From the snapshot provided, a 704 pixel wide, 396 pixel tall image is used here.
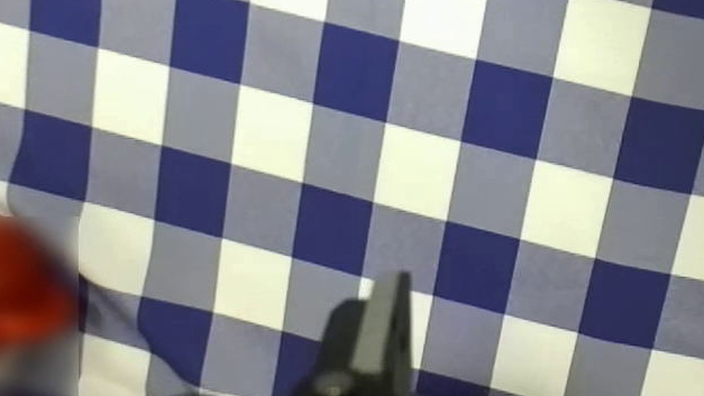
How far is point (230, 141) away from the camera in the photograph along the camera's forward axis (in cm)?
45.7

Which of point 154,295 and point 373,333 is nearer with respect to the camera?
point 373,333

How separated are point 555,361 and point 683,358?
0.067m

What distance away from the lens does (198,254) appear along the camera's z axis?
0.475m

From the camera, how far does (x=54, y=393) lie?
1.691 ft

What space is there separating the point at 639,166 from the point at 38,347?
0.358m

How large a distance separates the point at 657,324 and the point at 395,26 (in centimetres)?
20.6

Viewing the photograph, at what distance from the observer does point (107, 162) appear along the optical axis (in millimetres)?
478

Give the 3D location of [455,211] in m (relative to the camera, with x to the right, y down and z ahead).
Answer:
(0.054, 0.007, 0.430)

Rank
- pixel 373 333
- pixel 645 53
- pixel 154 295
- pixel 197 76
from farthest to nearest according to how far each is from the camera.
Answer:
pixel 154 295 > pixel 197 76 > pixel 645 53 > pixel 373 333

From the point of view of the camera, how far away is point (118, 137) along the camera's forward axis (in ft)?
1.554

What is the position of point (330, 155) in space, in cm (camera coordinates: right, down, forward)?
(-1.0, -2.2, 44.3)

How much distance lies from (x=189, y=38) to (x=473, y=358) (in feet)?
0.746

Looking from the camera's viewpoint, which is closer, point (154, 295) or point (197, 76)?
point (197, 76)

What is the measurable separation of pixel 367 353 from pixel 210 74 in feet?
1.131

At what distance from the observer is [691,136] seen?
0.389 meters

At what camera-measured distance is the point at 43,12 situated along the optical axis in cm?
47.1

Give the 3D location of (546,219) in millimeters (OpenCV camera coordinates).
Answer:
(101, 11, 418)

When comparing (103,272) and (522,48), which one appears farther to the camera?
(103,272)

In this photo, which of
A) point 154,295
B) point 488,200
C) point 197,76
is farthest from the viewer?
point 154,295

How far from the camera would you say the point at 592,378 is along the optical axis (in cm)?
42.7

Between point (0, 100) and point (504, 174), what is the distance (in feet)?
0.919

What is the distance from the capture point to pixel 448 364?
1.470ft
